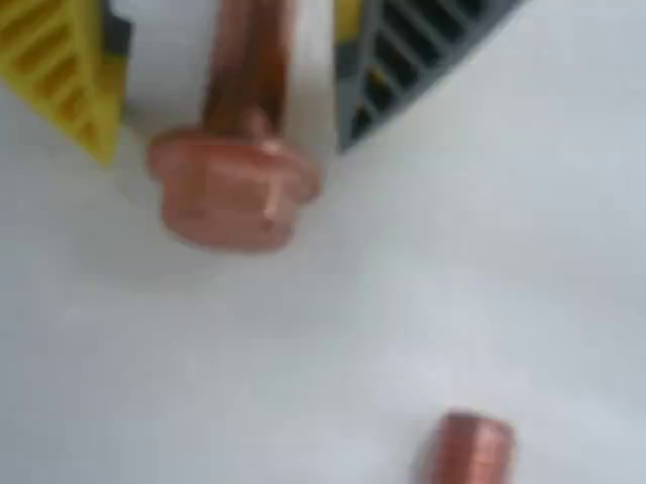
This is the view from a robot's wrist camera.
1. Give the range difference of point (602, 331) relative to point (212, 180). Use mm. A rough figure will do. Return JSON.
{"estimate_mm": 39}
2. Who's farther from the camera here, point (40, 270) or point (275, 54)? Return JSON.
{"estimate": "point (40, 270)"}
